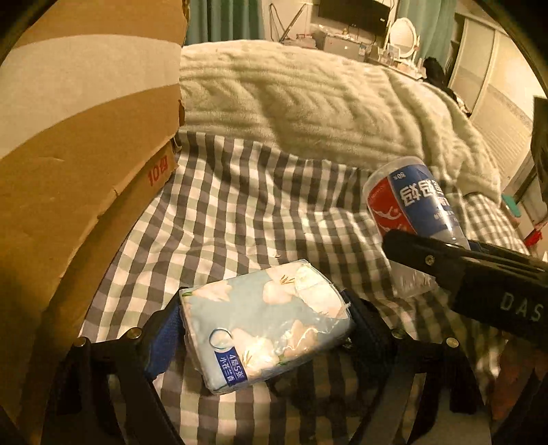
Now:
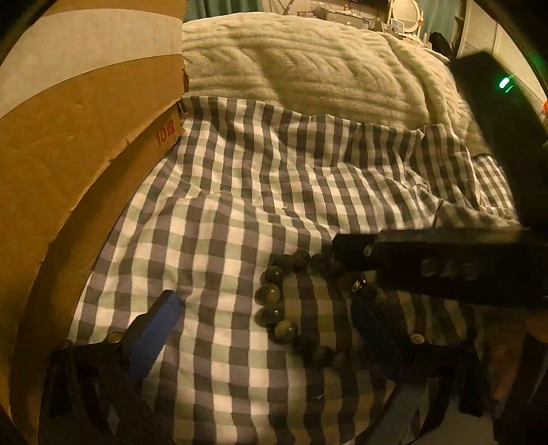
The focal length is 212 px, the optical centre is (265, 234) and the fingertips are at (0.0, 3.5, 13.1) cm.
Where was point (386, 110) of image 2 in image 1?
[382, 154]
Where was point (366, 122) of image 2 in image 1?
[362, 167]
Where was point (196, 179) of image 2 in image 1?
[190, 223]
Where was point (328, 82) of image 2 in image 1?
[328, 124]
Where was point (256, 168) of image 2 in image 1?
[250, 213]
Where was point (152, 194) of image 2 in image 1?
[145, 244]
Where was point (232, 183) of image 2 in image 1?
[225, 228]
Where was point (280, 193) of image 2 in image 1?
[273, 240]
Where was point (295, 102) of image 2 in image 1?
[292, 143]
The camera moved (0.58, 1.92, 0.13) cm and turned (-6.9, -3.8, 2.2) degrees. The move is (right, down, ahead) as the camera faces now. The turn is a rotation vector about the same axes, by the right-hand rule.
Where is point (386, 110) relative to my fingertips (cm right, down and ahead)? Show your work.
Match in image 1: (382, 154)
Lens distortion: too large to triangulate
Estimated depth: about 16.8 cm
Right of the camera: about 12.8 cm
Down from the camera: about -13.1 cm
Offset = (right, down, depth) - fingertips = (12.8, -13.1, 16.8) - (0.0, 3.5, 13.1) = (12.8, -16.6, 3.7) cm
Between the fingers? no
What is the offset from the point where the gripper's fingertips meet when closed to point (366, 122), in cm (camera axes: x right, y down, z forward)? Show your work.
Match in image 1: (362, 167)
Lens distortion: too large to triangulate
Estimated depth: about 17.9 cm
Right of the camera: about 10.5 cm
Down from the camera: about -11.6 cm
Offset = (right, down, depth) - fingertips = (10.5, -11.6, 17.9) - (0.0, 3.5, 13.1) = (10.5, -15.1, 4.8) cm
Between the fingers? no
